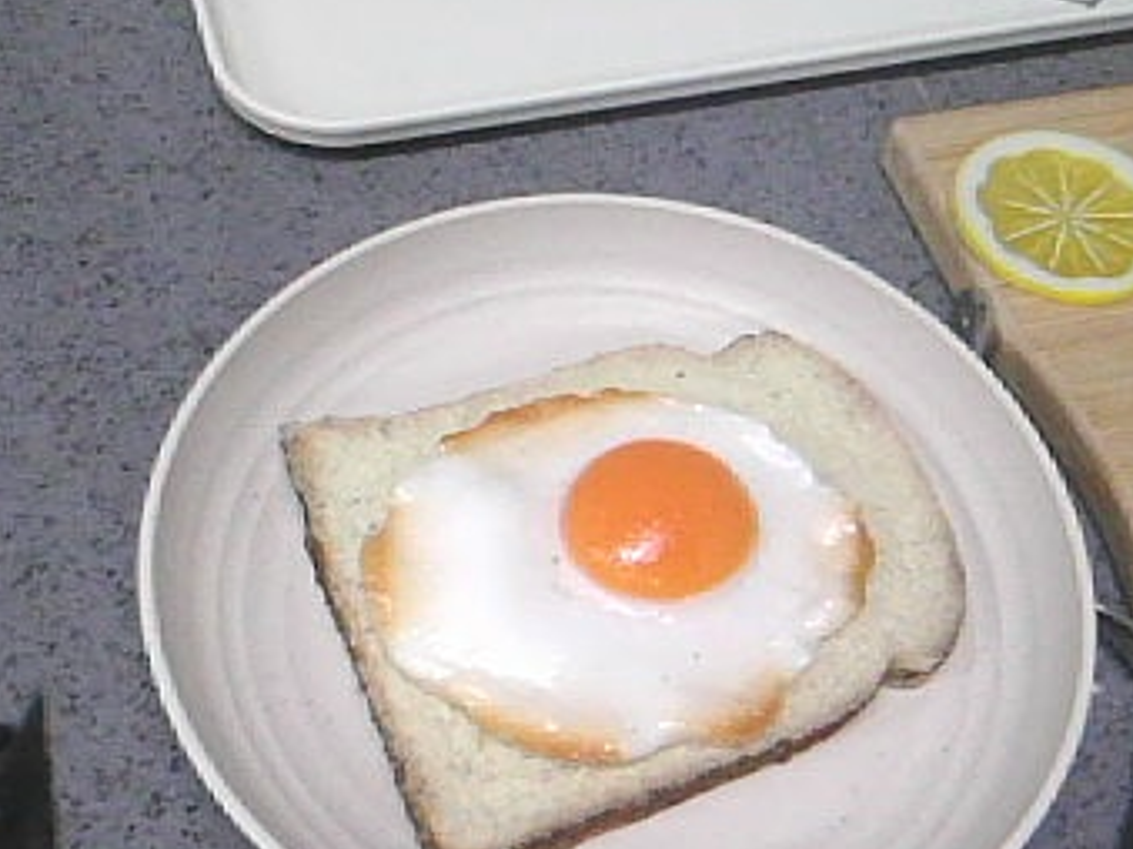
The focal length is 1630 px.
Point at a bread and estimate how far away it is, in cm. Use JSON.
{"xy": [492, 803], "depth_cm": 31.3}
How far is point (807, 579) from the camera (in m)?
0.343
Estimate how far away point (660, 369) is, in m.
0.374
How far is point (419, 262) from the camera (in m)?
0.387
